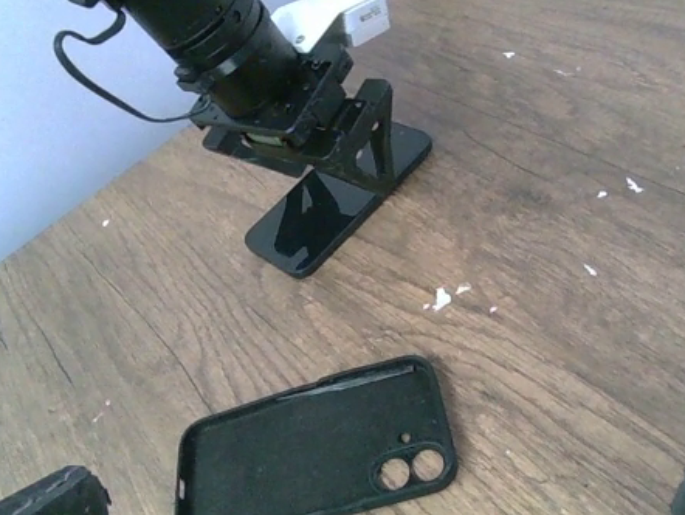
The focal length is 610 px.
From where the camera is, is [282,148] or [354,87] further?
[354,87]

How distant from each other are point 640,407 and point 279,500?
0.612 feet

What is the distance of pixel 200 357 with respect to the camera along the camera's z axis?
39.6cm

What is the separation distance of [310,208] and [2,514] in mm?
373

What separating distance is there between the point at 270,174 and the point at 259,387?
0.199 meters

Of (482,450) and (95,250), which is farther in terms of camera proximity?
(95,250)

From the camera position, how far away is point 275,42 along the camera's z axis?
0.342 m

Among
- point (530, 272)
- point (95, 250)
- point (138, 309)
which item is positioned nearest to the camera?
point (530, 272)

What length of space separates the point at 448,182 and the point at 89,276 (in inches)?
11.53

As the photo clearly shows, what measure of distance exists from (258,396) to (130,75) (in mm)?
389

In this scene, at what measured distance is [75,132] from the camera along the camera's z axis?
601 mm

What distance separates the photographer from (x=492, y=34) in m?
0.526

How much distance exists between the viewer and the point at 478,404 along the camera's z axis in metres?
0.309

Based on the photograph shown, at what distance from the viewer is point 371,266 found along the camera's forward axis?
0.398 m

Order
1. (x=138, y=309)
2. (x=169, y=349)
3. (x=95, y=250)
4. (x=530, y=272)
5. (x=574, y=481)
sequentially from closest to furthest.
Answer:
(x=574, y=481) → (x=530, y=272) → (x=169, y=349) → (x=138, y=309) → (x=95, y=250)

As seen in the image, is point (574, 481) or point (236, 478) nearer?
point (574, 481)

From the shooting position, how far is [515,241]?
0.370 meters

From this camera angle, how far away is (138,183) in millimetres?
557

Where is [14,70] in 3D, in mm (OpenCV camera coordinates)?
(-284, -162, 548)

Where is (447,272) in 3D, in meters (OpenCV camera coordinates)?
(0.065, 0.009, 0.372)

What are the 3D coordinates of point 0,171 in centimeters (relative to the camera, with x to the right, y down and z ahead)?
(-31.5, -7.9, 57.8)

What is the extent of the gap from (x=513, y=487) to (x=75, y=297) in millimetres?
364

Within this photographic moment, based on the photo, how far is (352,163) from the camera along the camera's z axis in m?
0.360
